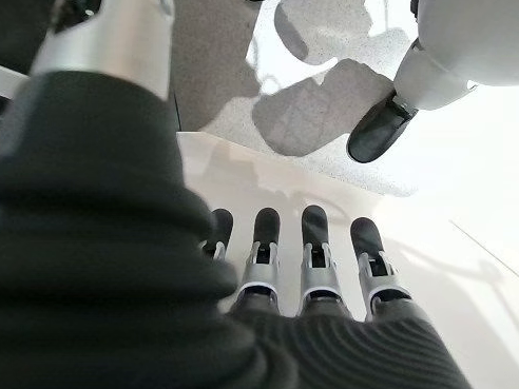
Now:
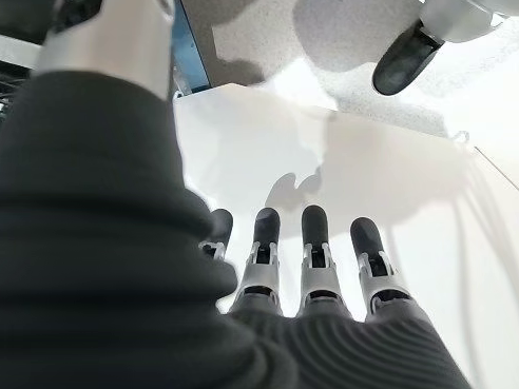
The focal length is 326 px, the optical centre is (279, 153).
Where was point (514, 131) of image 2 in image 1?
[485, 211]
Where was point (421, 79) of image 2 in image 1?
[393, 152]
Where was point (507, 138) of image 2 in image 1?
[479, 218]
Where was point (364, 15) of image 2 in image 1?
[340, 85]
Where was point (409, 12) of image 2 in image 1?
[381, 87]
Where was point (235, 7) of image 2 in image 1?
[218, 65]
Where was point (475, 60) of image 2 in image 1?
[444, 137]
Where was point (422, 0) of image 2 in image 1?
[394, 77]
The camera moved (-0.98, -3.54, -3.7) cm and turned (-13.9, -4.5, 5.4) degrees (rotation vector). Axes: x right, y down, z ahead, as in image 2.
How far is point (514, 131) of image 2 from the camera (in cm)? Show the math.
Match in image 1: (485, 211)
Lens distortion: too large to triangulate
Depth ≈ 58.4 cm
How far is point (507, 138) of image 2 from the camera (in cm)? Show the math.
Match in image 1: (479, 218)
Lens distortion: too large to triangulate
Depth ≈ 59.1 cm
